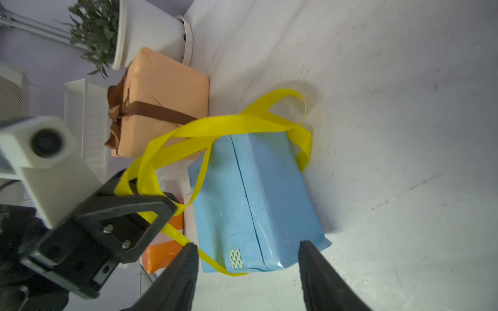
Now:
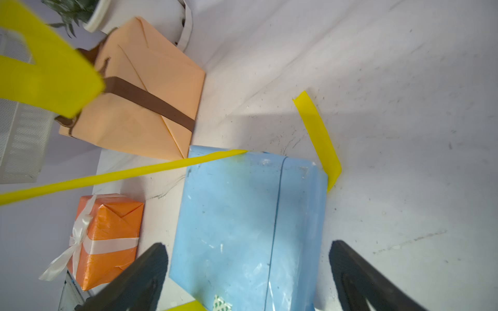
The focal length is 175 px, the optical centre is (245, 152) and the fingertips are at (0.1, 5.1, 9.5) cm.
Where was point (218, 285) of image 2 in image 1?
[227, 241]
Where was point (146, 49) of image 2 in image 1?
[154, 72]
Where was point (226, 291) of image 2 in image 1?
[232, 240]
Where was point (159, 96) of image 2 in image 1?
[172, 108]
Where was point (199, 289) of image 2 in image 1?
[219, 254]
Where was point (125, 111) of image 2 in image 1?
[148, 126]
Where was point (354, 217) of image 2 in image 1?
[351, 178]
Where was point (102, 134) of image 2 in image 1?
[135, 149]
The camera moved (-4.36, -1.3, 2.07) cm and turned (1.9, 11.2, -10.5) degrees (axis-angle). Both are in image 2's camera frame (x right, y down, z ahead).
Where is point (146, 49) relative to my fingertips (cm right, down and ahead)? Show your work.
In image 1: (154, 72)
Lens distortion: small, but non-square pixels can throw off triangulation
Estimated depth: about 23.9 cm
Right of the camera: about -13.7 cm
Down from the camera: about -13.2 cm
From the fingertips = (right, down, depth) - fingertips = (-13.7, -13.2, 23.9) - (0.1, 5.1, 9.5) = (-13.8, -18.3, 14.4) cm
Is that point where the fingertips would close? no
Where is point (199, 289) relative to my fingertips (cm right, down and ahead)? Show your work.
In image 1: (219, 254)
Lens distortion: small
Without the rotation = (219, 254) rotated by (-1.9, -11.2, 10.5) degrees = (161, 258)
Disparity in x = 161 - 199 = -38 px
Pixels from centre = 161 - 245 = -84 px
Depth = (focal length * move right - pixels from centre * move ahead) / disparity = (175 * (-4.36) - (-84) * 2.07) / (-38) = (-763 - (-173.88)) / (-38) = -589.12 / (-38) = 15.5 cm
Right of the camera: about -4.1 cm
Down from the camera: about 11.4 cm
From the fingertips = (right, down, depth) - fingertips = (-4.1, 11.4, 15.5) - (0.1, 5.1, 9.5) = (-4.2, 6.3, 6.0) cm
Is that point where the fingertips would close? no
